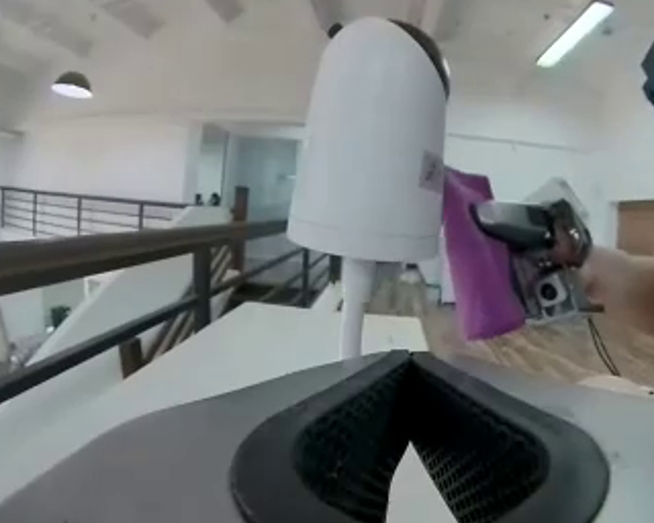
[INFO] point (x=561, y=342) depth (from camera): 2.520 meters
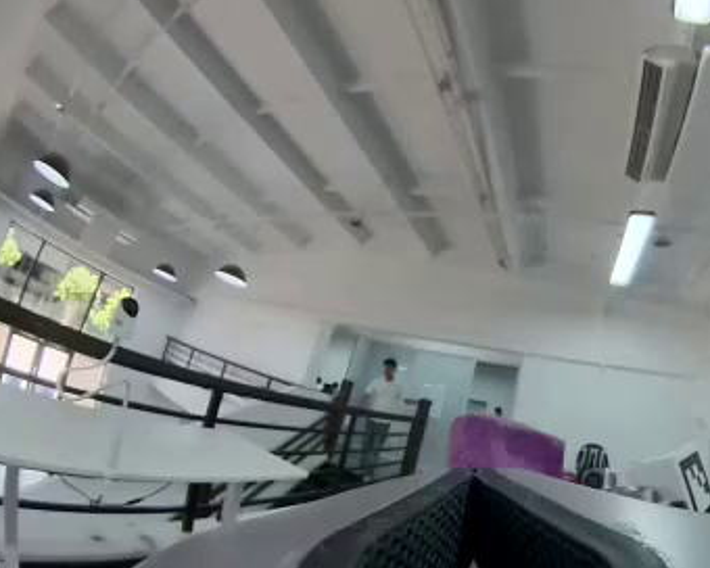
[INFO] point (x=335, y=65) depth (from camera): 2.891 meters
